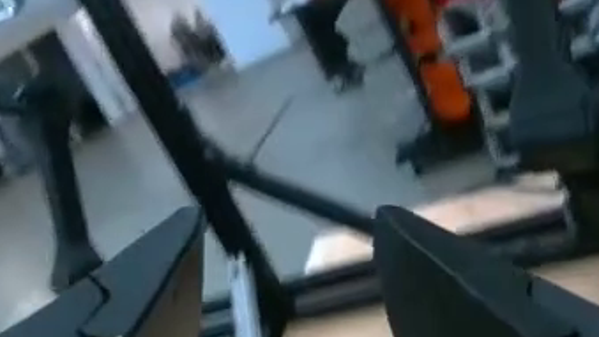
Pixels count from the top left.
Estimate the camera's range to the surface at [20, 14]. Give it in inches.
191.4 inches
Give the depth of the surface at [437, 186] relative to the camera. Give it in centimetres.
253.4 centimetres
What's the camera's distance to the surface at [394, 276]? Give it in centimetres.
9.9 centimetres
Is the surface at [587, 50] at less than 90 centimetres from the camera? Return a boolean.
False
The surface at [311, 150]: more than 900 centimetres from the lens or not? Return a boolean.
False
